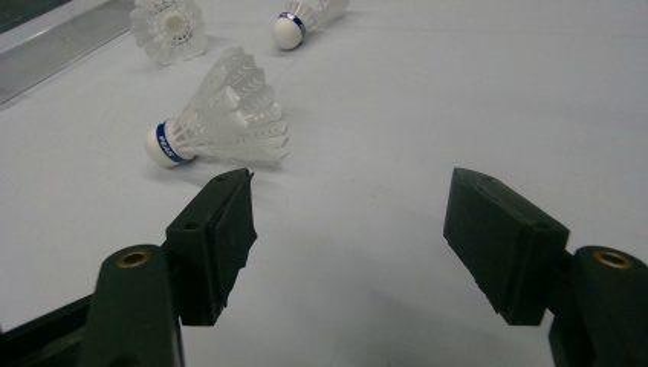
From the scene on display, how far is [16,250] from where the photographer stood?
0.580 feet

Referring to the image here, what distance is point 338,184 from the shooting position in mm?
171

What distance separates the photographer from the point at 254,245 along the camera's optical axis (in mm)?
153

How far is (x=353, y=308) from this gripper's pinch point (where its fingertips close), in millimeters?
42

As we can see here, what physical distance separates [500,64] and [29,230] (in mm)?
307

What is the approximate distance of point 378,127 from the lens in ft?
0.645

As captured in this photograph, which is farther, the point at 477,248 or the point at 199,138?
the point at 199,138

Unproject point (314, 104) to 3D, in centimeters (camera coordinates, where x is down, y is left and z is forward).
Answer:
(-5.4, 0.6, 22.3)

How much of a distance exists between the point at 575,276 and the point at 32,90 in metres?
0.431

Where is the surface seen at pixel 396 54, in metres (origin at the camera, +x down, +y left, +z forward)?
(-0.100, -0.057, 0.253)

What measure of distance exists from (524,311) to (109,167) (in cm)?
23.4

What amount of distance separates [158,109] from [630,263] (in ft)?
0.905

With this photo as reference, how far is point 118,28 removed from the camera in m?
0.404

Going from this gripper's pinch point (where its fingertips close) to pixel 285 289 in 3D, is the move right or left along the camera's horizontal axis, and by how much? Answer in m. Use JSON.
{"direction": "left", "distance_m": 0.024}

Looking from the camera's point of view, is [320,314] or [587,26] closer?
[320,314]

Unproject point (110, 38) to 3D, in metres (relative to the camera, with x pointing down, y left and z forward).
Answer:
(-0.169, 0.245, 0.381)

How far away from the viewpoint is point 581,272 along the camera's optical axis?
63mm

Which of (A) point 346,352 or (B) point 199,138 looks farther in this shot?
(B) point 199,138

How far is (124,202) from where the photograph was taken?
188mm

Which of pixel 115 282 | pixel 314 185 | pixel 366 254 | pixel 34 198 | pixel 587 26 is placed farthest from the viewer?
pixel 587 26

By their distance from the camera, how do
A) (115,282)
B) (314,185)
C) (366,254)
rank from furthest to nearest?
1. (314,185)
2. (366,254)
3. (115,282)

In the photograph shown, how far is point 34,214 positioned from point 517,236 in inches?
9.63

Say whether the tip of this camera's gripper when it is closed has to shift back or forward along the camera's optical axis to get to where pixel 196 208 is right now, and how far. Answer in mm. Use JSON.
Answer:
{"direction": "back", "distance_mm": 33}

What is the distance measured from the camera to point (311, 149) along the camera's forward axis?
193mm

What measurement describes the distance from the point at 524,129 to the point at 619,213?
6.0 centimetres

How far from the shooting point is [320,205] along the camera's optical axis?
163 millimetres

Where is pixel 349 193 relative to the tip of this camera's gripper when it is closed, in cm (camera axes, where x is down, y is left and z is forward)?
(-0.4, -0.4, 5.3)
